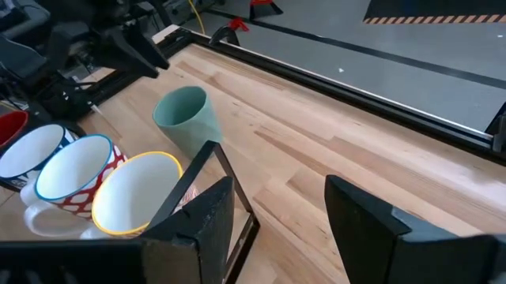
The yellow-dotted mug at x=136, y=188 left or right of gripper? Left
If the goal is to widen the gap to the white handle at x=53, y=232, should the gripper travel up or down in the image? Up
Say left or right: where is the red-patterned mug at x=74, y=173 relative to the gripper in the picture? Left
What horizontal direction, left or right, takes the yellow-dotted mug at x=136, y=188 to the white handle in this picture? Left
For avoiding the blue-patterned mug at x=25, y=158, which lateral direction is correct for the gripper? Right
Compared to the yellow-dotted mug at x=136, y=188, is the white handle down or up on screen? Down
